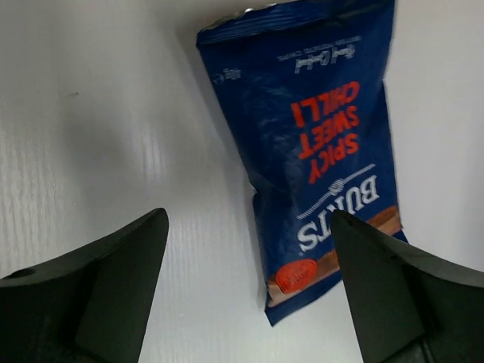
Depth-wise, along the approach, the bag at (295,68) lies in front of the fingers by 6.7 cm.
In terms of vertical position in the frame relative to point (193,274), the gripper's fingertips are further up.
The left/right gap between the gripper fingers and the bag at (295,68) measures 2.3 cm right.
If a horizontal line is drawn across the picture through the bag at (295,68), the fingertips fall below it.
